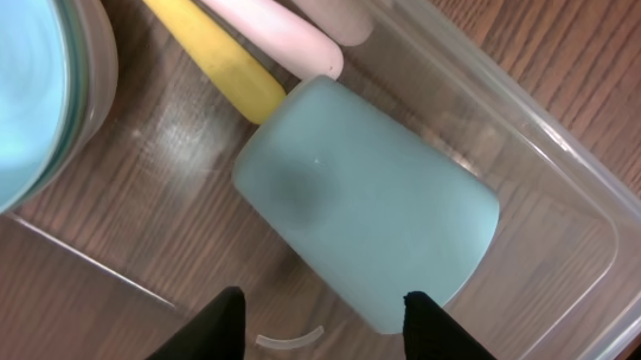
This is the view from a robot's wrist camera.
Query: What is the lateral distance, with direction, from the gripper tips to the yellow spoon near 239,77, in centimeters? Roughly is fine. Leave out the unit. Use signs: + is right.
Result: -4
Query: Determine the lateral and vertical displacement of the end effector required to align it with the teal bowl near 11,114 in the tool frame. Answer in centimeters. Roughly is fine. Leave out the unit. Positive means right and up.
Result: (-13, 2)
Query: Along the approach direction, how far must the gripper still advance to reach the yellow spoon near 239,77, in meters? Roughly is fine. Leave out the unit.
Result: 0.10
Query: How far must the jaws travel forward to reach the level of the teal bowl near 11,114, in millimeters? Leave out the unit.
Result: 82
